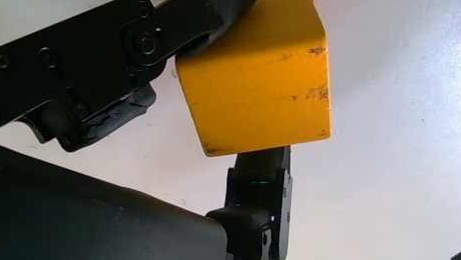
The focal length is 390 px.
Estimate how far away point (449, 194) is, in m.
0.319
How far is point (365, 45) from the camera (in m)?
0.226
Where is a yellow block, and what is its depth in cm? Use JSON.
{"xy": [257, 87], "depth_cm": 11.4}
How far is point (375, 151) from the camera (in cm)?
28.8
